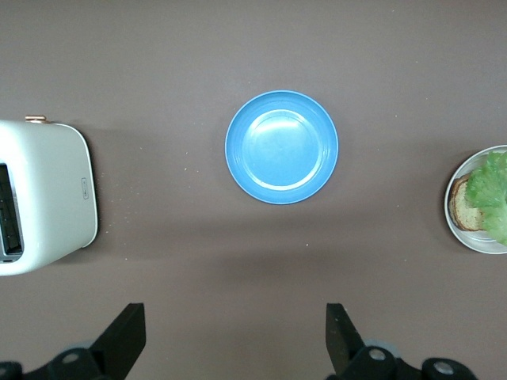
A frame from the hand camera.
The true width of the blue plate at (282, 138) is 19.8 centimeters.
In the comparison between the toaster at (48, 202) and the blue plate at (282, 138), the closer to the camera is the toaster.
